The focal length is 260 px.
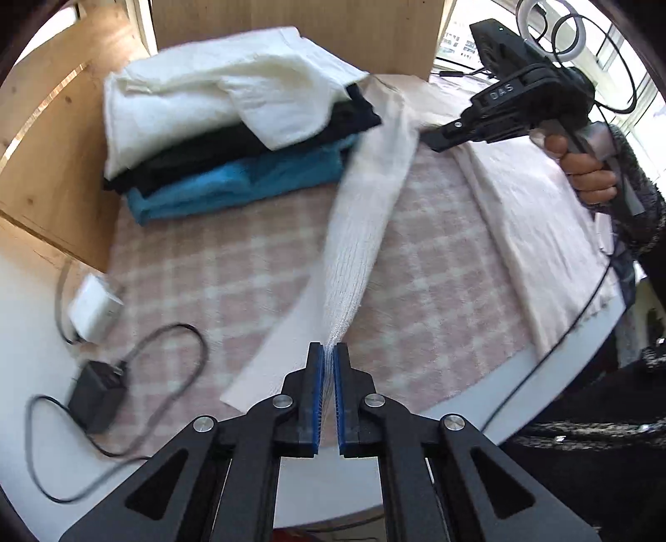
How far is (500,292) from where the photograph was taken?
0.23 m

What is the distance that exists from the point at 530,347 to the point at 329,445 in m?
0.23

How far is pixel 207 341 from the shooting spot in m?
0.19

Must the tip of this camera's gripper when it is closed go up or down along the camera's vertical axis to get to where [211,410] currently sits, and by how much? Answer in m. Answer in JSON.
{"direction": "down", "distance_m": 0.069}

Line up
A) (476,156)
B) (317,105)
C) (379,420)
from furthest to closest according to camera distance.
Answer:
(476,156)
(317,105)
(379,420)

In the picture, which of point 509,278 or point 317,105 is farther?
point 509,278

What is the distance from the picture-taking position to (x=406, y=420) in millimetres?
66

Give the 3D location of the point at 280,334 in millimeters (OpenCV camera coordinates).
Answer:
(-37, 42, 196)

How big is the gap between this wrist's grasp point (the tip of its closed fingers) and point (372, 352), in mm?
79

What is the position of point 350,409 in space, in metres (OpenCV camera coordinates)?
(0.007, 0.041, 0.075)

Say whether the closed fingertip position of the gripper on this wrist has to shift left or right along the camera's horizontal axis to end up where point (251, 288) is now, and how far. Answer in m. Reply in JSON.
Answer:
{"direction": "left", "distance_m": 0.064}

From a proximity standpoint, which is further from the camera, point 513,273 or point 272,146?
point 513,273

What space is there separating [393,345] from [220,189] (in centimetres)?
19.4

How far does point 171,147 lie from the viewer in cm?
16.4

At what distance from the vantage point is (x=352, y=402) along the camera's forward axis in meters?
0.08

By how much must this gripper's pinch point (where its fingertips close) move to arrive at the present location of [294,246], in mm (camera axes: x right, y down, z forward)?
(-29, -65, 95)

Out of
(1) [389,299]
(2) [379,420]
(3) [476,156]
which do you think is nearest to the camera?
(2) [379,420]

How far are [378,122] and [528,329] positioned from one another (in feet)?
0.88

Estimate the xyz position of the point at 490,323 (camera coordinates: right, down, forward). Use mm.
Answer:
(160, 43, 213)

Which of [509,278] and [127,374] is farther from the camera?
[509,278]

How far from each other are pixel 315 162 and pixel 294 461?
0.873 feet

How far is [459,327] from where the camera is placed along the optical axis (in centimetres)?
21.0

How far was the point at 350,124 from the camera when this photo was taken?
0.20 meters

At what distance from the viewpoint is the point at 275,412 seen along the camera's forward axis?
0.232ft

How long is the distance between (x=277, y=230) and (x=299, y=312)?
3.12 inches

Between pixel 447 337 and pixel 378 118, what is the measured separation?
21.5cm

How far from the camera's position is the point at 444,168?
28.1 centimetres
